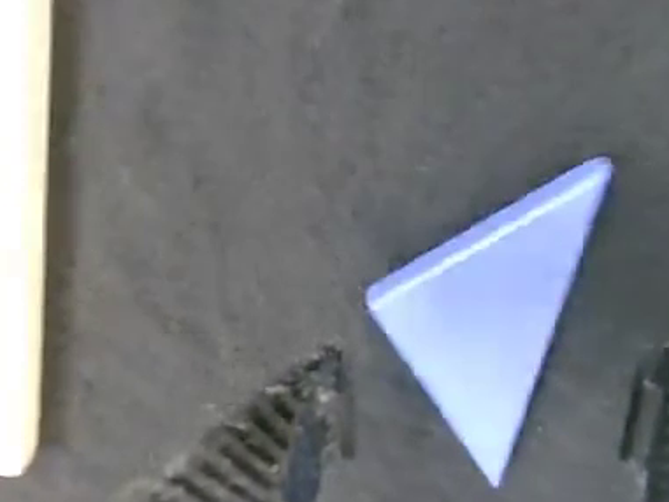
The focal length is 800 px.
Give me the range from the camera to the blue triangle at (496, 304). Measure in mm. Roughly 145 mm
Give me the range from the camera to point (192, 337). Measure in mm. Roughly 155 mm
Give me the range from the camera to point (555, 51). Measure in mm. Roughly 131 mm
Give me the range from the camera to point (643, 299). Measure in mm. Roughly 146 mm
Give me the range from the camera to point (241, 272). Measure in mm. Roughly 150 mm
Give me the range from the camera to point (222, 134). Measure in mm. Roughly 141 mm
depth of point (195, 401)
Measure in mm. Roughly 161 mm
